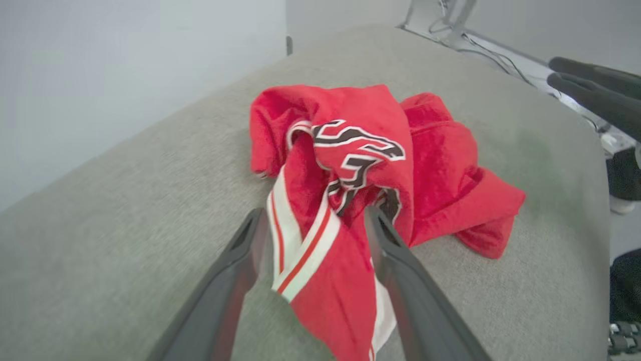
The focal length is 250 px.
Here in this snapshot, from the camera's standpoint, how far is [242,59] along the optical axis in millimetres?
457

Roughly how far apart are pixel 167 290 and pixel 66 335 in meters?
0.069

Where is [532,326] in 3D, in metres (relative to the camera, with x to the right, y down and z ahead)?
(0.170, 0.121, 0.185)

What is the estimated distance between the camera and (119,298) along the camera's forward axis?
0.173 meters

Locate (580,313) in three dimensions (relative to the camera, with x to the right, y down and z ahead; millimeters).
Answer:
(227, 120, 197)

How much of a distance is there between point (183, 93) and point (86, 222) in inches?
10.32

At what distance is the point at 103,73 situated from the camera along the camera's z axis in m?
0.308

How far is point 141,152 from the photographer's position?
0.875 ft

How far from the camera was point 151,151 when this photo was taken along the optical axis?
0.883 feet

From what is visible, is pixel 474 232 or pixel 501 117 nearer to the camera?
pixel 474 232

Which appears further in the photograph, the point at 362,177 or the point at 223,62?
the point at 223,62

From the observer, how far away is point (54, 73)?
0.270 m

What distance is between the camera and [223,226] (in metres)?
0.212

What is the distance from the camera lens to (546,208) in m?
0.262

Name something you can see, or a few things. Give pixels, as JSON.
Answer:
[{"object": "lettering", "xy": [358, 145]}]

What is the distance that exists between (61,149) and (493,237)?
51.5cm

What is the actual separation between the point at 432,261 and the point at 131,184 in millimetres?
293

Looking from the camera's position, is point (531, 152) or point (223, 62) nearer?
point (531, 152)
